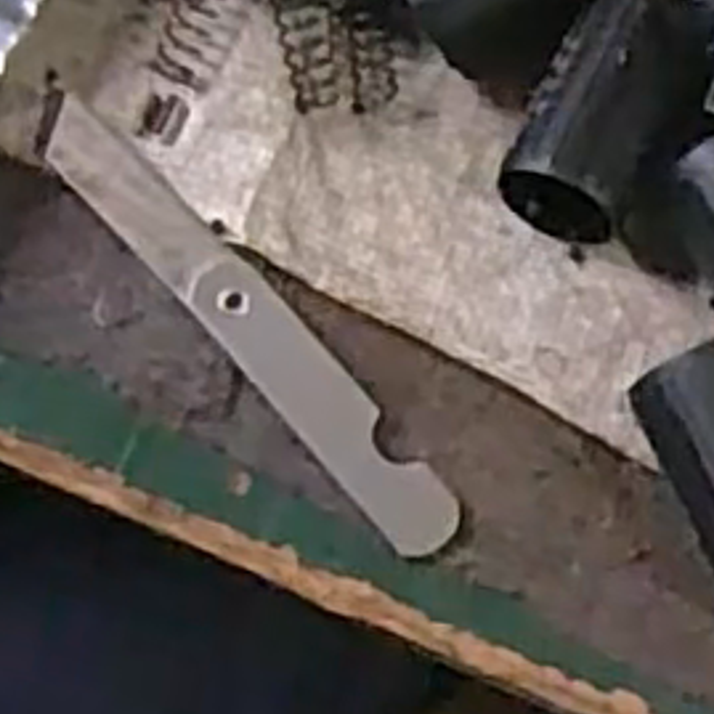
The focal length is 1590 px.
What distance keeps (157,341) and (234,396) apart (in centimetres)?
2.5

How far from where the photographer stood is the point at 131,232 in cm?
40.6

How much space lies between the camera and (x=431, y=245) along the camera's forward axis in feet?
1.348

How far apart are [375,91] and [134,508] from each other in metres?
0.127

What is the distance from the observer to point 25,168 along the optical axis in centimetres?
41.8

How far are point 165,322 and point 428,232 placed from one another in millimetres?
72

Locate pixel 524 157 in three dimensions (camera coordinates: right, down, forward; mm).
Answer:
(41, -48, 385)

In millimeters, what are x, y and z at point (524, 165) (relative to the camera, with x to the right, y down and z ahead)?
(40, -46, 384)

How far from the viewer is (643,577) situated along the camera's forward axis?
38.1 cm

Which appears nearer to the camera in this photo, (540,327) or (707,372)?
(707,372)

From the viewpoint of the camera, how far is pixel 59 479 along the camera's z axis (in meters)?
0.396

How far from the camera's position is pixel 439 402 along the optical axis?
1.299 feet

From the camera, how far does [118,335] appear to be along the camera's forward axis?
1.319 feet

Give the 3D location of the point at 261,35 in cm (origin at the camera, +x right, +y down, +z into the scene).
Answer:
(-2.6, -8.6, 42.3)

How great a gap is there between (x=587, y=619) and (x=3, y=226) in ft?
0.587

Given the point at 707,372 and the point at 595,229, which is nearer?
the point at 707,372

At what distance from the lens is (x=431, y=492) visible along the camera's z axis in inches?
15.17

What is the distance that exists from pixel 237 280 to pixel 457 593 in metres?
0.095

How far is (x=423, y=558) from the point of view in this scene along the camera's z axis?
38.3 centimetres

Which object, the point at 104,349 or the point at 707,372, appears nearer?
the point at 707,372

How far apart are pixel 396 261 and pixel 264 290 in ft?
0.117
